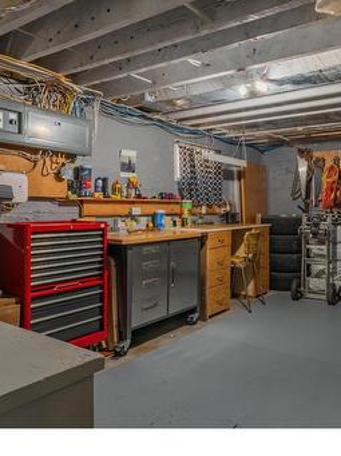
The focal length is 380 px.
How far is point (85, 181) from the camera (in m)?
3.576
